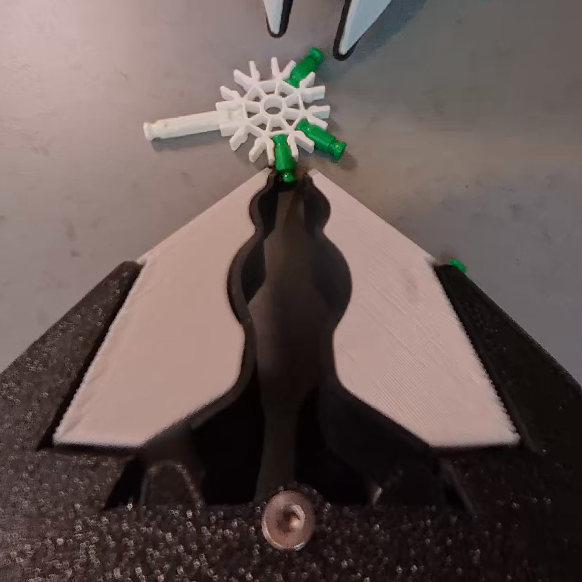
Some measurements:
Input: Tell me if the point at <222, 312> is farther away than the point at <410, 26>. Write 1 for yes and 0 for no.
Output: 0
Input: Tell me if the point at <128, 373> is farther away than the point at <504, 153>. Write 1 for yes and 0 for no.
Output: 0
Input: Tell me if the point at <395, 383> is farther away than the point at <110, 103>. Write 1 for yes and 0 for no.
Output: 0
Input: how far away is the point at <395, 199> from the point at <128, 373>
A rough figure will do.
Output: 0.11 meters
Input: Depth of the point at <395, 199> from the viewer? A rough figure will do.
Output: 0.15 meters
